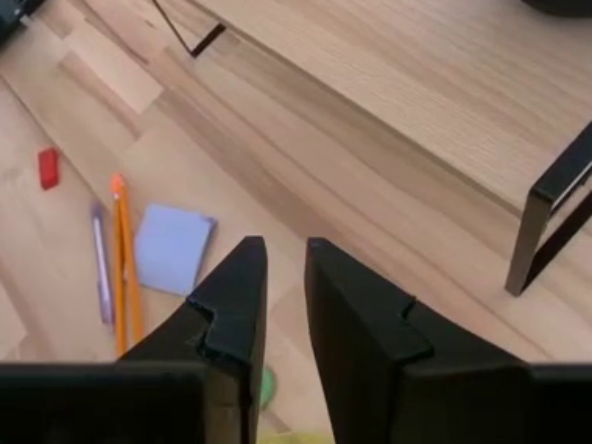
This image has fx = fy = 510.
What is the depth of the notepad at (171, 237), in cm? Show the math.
Physical size ~ 7.7 cm
Edge pixels: (156, 289), (181, 209)
Apparent size = sqrt((181 - 156)**2 + (289 - 209)**2) = 84 px
Depth = focal length * physical size / apparent size = 510 * 7.7 / 84 = 46.8 cm
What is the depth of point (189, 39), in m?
0.598
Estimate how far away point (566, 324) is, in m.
0.341
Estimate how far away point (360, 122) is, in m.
0.468
